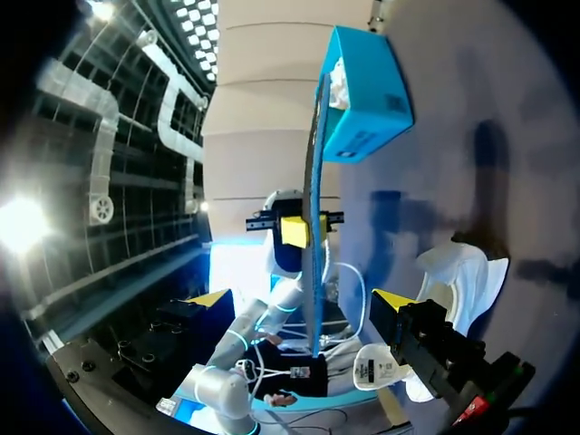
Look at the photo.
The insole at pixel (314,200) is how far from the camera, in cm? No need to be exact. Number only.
13

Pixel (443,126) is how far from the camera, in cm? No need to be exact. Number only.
22

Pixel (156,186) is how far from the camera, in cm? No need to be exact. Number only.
408

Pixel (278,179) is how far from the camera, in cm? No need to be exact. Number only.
181

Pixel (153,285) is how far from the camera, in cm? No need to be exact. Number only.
400

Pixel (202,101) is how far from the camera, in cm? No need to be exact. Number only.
492

